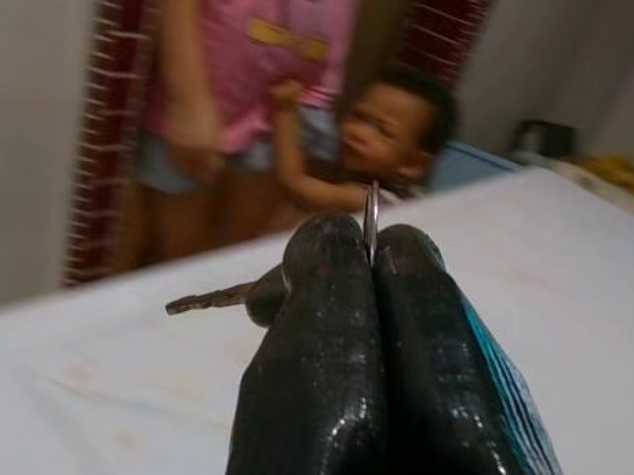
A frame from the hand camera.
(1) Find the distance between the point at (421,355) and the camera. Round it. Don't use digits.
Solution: Six centimetres.
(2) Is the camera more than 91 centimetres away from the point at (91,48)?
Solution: No.
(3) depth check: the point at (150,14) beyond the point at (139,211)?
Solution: No.
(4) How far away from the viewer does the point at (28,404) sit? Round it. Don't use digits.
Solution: Twenty-one centimetres.
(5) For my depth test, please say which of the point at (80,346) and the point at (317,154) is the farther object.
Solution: The point at (317,154).
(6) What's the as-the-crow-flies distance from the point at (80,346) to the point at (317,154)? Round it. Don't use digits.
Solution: Sixty-three centimetres.
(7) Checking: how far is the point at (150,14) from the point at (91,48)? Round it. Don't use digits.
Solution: Eight centimetres.
